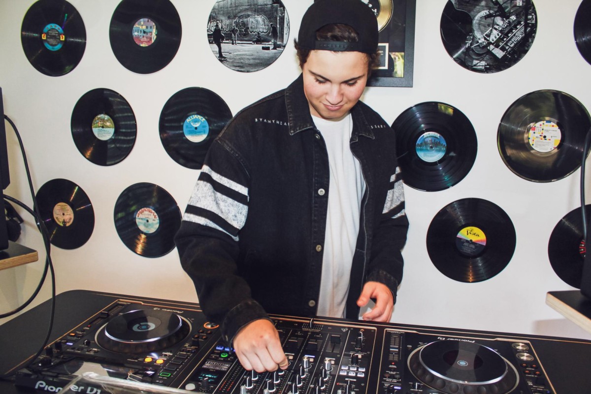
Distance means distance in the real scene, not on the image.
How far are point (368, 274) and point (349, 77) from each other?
70 cm

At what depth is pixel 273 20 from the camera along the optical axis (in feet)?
7.09

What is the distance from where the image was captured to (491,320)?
7.25 ft

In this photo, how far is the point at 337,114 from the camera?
149 centimetres

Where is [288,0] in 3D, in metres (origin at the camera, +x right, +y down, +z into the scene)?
(-0.03, -0.89, 2.14)

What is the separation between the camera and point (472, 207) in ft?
7.04

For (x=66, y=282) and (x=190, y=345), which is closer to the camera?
(x=190, y=345)

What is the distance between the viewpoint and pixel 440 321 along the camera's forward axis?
2258 mm

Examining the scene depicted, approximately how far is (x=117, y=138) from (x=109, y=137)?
52 mm

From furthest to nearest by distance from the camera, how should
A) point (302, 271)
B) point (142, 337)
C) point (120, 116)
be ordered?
point (120, 116), point (302, 271), point (142, 337)

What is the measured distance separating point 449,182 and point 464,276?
1.46ft

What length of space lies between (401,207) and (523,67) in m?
0.87

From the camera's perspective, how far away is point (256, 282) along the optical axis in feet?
5.22

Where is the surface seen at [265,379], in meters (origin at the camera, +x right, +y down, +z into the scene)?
(-0.06, 0.36, 0.93)

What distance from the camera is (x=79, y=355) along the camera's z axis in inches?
40.2

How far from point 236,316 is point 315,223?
0.57m

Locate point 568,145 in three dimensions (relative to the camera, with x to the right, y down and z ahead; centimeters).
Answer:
(118, -22, 204)

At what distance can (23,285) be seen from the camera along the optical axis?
9.13 feet

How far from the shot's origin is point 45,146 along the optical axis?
102 inches

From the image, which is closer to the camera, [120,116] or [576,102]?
[576,102]

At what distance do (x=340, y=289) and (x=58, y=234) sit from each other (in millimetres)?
1770

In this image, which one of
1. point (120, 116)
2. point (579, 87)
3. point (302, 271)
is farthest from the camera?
point (120, 116)

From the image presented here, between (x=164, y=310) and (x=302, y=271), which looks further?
(x=302, y=271)
